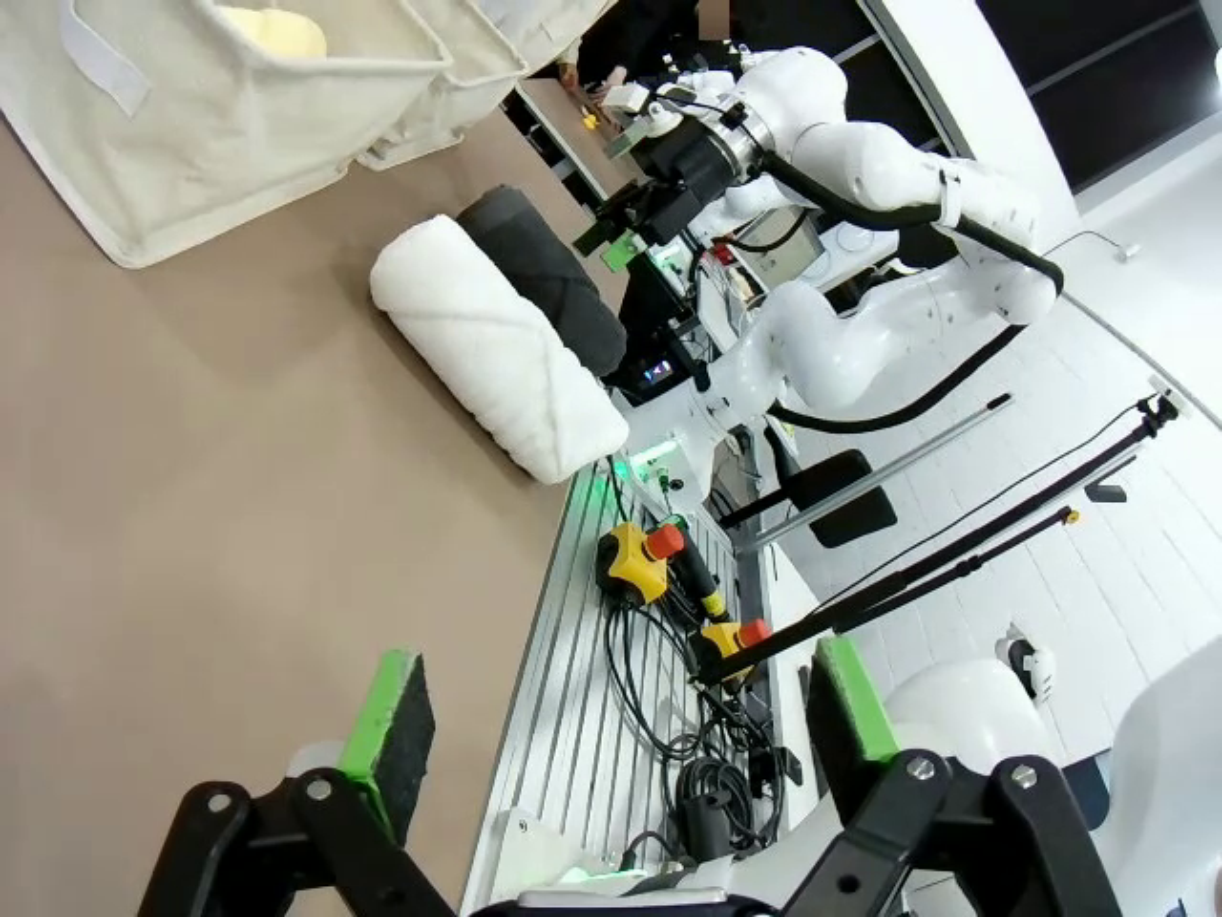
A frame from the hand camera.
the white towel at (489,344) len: 21 centimeters
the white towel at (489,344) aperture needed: 8 centimeters
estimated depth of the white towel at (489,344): 46 centimeters
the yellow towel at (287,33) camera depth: 39 centimeters
